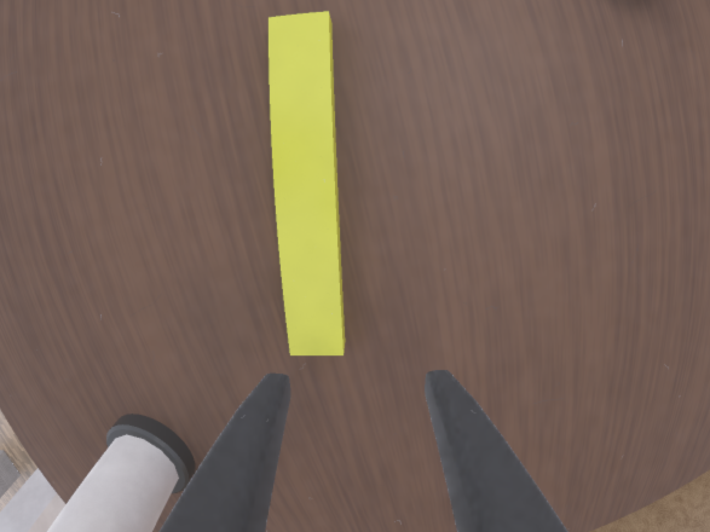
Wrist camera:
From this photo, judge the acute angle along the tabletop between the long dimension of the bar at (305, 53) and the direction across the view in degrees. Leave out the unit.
88
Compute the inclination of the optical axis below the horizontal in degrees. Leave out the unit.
73
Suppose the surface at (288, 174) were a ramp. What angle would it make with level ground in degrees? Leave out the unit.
0
